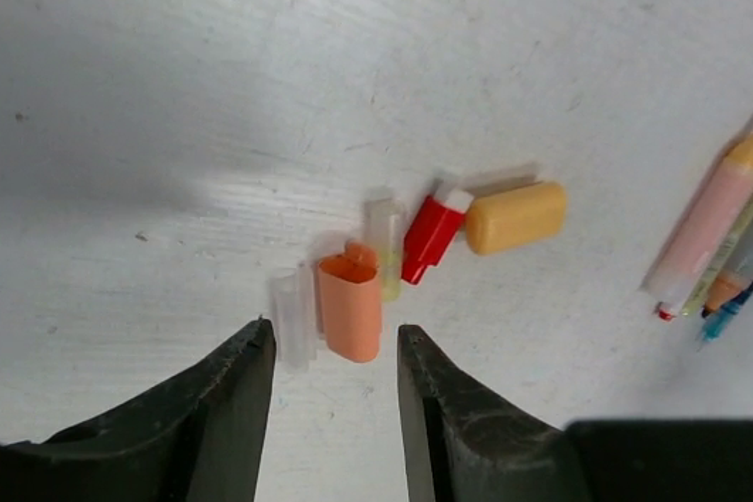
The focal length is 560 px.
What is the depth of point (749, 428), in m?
0.035
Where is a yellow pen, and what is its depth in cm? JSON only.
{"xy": [694, 304], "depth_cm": 31.7}
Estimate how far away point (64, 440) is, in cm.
7.5
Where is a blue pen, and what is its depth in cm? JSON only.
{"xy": [719, 321], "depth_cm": 34.7}
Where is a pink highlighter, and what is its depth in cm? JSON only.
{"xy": [735, 182], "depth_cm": 26.7}
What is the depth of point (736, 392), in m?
0.424
